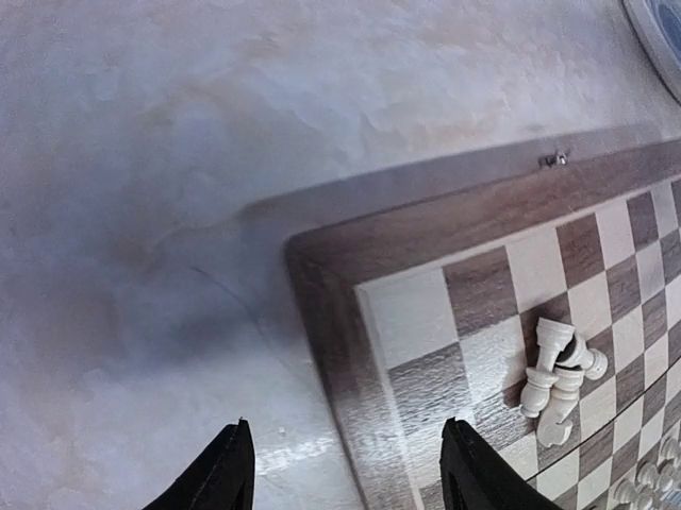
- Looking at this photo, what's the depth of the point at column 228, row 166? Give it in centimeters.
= 14.4
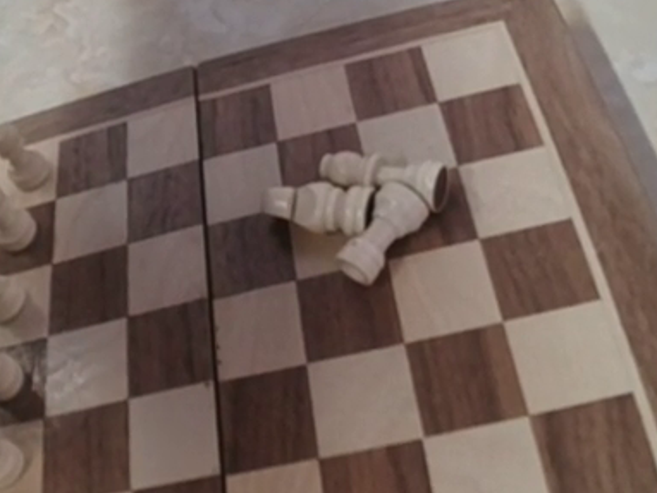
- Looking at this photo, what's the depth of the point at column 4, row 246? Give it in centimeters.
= 31.3
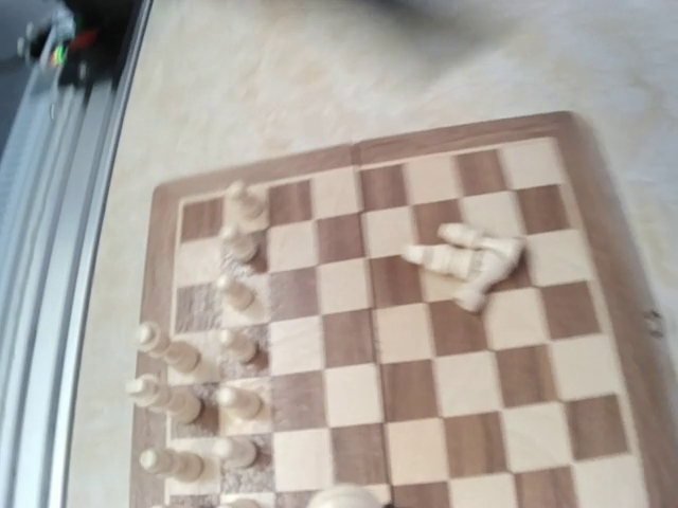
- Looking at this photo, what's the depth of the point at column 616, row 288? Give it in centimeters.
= 26.7
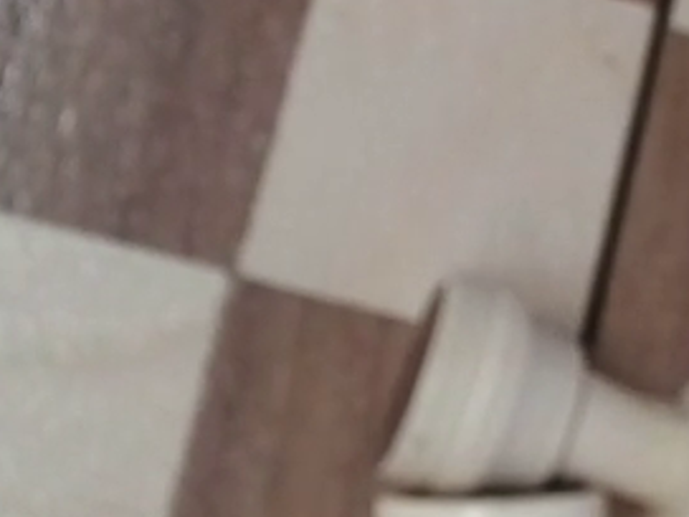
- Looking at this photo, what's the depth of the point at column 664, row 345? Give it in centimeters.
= 10.4
